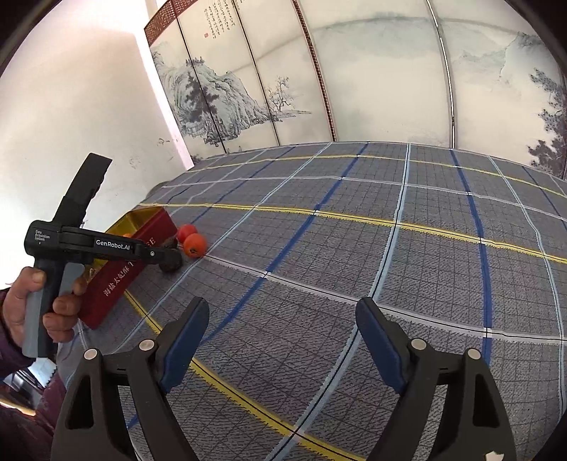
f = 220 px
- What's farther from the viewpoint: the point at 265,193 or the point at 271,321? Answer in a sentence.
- Between the point at 265,193 and the point at 271,321, the object deeper in the scene is the point at 265,193.
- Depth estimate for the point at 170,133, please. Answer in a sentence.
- In this image, the depth of the point at 170,133 is roughly 164 centimetres.
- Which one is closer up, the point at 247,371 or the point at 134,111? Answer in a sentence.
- Between the point at 247,371 and the point at 134,111, the one closer to the camera is the point at 247,371.
